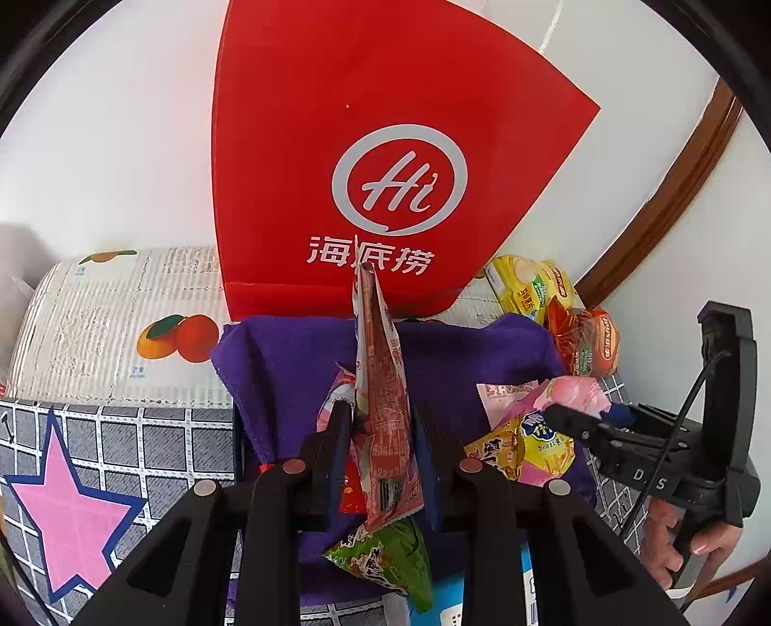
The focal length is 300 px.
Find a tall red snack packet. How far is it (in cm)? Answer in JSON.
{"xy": [384, 437], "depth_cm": 10.7}
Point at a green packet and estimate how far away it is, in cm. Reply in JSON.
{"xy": [389, 557], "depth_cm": 12.1}
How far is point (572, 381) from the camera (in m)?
0.182
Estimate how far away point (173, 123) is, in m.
0.159
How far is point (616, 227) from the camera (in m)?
0.422
